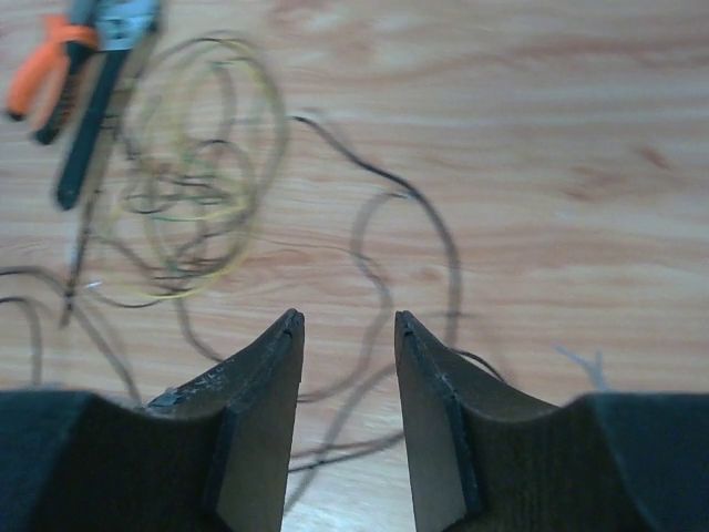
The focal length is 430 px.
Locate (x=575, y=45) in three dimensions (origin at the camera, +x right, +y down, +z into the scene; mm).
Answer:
(134, -130, 256)

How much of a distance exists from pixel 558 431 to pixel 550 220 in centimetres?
24.0

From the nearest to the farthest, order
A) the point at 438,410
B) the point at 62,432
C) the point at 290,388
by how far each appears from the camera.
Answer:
1. the point at 62,432
2. the point at 438,410
3. the point at 290,388

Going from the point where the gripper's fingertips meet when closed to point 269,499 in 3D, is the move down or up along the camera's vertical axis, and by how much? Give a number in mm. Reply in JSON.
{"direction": "down", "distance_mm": 29}

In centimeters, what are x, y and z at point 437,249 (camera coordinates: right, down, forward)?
(5.4, -0.8, 27.0)

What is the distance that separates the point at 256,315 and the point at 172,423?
26.1 cm

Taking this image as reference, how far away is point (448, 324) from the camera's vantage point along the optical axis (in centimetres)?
26.7

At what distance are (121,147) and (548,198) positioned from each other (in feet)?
1.024

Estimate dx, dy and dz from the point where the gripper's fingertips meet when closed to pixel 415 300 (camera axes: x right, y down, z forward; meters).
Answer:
(0.047, 0.004, 0.123)

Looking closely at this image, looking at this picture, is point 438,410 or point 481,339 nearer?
point 438,410

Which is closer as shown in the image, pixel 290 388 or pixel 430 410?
pixel 430 410

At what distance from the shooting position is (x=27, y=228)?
354mm

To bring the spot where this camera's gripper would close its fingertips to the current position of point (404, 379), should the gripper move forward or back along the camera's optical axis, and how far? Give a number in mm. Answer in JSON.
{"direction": "back", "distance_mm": 28}

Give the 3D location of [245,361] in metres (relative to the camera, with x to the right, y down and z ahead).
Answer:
(-0.024, 0.022, 0.096)

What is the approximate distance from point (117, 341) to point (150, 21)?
24.4cm

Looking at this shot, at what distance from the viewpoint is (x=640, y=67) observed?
0.808 ft

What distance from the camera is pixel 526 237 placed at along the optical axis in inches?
10.14

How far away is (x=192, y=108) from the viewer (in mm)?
320

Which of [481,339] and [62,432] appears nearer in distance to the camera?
[62,432]

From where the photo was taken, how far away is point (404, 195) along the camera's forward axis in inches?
10.91

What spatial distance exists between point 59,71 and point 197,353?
0.249 meters

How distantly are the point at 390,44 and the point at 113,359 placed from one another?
0.998 feet

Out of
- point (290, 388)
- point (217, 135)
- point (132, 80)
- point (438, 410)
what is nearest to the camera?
point (438, 410)

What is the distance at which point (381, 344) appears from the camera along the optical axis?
0.276 m

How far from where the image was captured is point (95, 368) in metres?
0.330

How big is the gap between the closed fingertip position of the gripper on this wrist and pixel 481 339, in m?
0.143

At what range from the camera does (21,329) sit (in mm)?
350
